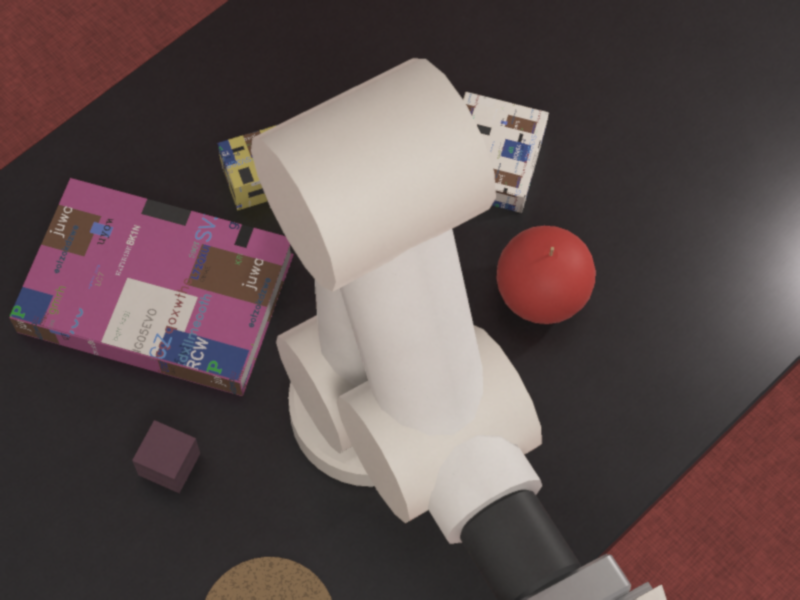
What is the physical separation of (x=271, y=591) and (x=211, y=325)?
0.677 feet

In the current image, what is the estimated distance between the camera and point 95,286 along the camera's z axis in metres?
1.172

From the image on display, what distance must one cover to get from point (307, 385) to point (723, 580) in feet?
3.891

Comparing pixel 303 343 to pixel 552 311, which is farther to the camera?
pixel 552 311

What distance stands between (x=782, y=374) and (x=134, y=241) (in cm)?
51.5

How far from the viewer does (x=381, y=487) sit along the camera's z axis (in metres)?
1.002

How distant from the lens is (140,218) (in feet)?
3.928

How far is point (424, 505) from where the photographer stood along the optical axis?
0.963 m

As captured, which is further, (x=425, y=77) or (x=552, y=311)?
(x=552, y=311)

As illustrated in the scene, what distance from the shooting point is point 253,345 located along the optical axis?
1.155 metres

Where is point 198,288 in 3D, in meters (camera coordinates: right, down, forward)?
(-0.155, -0.009, 1.173)

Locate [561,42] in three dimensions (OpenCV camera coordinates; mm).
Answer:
(139, -221, 1310)

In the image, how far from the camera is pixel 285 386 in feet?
3.843

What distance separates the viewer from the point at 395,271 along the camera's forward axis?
83.8 cm

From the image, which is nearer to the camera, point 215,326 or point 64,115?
point 215,326

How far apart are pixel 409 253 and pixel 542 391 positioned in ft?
1.221

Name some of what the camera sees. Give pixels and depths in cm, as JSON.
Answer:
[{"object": "block", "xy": [166, 456], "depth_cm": 111.0}]

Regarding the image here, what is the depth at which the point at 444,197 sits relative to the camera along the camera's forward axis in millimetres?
802
